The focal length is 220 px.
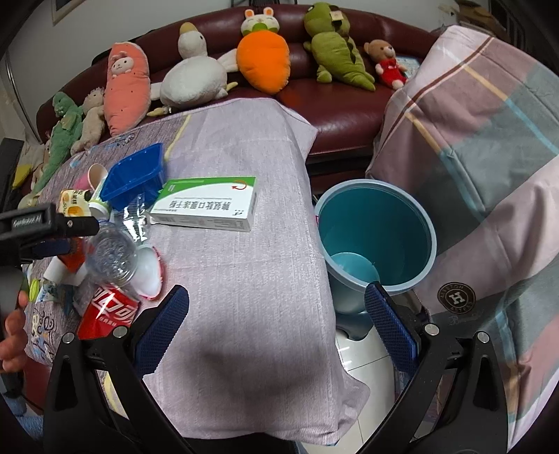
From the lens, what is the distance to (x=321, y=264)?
0.251 m

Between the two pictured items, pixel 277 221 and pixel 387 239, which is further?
pixel 387 239

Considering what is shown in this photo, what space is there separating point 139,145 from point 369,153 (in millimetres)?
712

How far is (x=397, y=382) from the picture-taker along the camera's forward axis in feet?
1.547

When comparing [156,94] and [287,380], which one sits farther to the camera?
[156,94]

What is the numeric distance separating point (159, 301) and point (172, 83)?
72.5 cm

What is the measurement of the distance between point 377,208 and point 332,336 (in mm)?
321

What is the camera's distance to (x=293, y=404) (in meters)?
0.152

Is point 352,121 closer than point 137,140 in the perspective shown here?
No

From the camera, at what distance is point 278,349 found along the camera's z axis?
0.617ft

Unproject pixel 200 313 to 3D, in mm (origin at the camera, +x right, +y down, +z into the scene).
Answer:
(-85, 99, 213)

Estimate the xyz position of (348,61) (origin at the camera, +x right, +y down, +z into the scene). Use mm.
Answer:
(296, -668, 657)

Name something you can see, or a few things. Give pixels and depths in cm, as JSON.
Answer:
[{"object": "teal bin", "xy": [377, 230], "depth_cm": 47.1}]

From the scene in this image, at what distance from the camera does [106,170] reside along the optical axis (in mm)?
367

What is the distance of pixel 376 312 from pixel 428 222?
33.9cm

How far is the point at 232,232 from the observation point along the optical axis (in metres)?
0.277

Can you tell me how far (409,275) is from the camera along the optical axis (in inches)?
13.56

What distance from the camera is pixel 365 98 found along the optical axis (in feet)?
2.142
